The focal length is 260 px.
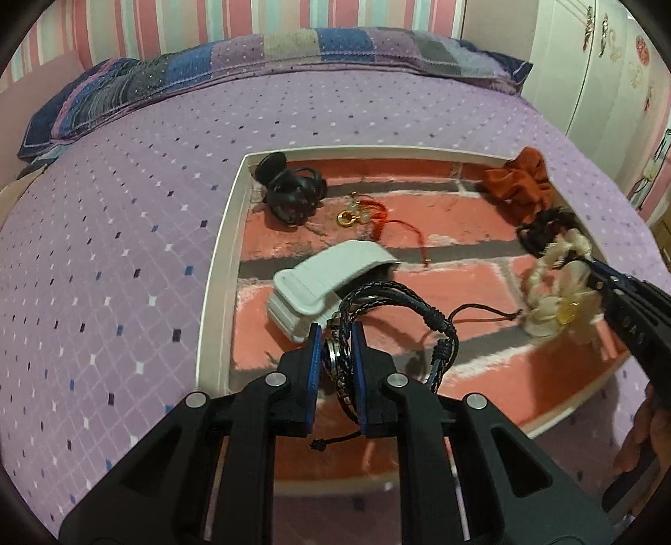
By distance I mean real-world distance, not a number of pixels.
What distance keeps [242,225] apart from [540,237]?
0.842 feet

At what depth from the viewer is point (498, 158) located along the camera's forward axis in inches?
8.65

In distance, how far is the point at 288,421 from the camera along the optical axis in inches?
2.43

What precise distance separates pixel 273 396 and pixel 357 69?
81.9 cm

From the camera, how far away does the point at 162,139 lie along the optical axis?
32.2cm

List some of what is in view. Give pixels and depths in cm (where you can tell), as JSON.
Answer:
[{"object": "white-rimmed tray", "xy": [218, 260], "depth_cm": 14.2}, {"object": "leather bracelet", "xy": [398, 319]}, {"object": "purple bed", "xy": [126, 210], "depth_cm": 21.3}, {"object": "white watch", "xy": [331, 273], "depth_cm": 12.5}]

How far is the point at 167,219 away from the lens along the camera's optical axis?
0.20 metres

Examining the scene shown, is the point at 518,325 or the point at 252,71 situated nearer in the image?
the point at 518,325

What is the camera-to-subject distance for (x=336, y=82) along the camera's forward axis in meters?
0.49

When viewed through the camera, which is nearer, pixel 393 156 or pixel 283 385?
pixel 283 385

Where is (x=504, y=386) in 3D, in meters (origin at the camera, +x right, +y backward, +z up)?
(0.105, -0.123, -0.074)

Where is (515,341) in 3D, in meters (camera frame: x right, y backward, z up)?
(0.122, -0.140, -0.050)

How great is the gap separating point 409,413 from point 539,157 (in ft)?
0.90

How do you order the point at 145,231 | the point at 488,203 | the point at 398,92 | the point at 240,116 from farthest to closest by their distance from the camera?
the point at 398,92, the point at 240,116, the point at 488,203, the point at 145,231

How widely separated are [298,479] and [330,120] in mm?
387

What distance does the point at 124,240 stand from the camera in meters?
0.19

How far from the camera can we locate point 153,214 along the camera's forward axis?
0.678 ft

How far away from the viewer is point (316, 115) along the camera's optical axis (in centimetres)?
33.8
